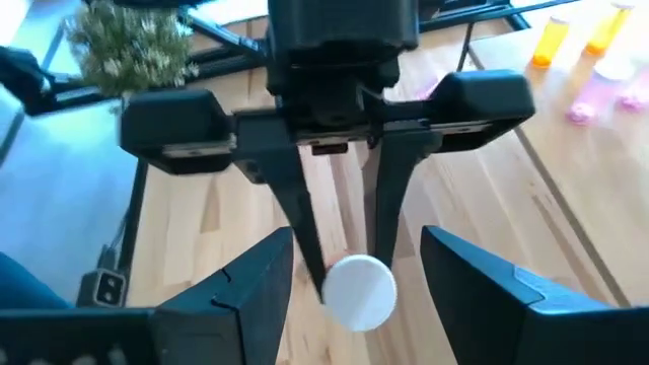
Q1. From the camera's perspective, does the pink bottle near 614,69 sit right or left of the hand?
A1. Right.

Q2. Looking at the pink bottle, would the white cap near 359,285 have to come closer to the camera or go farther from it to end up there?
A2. Farther.

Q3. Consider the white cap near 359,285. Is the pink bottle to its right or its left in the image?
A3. Right.

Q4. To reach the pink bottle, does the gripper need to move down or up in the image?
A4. Up.

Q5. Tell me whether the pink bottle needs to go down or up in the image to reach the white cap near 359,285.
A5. Down.

